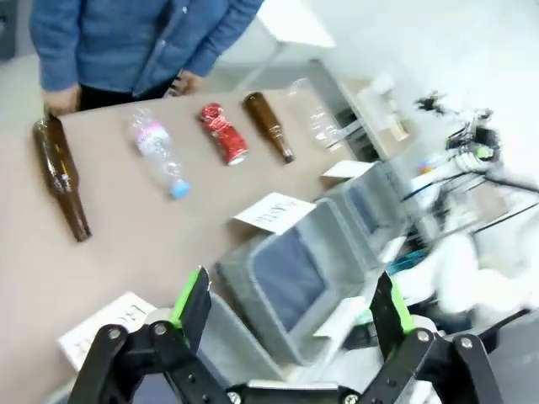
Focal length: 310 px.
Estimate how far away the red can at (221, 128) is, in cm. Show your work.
Real span ~ 13.6 cm
Opposite edges: (207, 105), (241, 161)
Span in the image = sqrt((241 - 207)**2 + (161 - 105)**2) = 66 px
Depth = focal length * real span / span in the image = 310 * 13.6 / 66 = 63.9 cm
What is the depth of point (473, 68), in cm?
241.7
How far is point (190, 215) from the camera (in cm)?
52.4
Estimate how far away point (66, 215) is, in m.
0.354
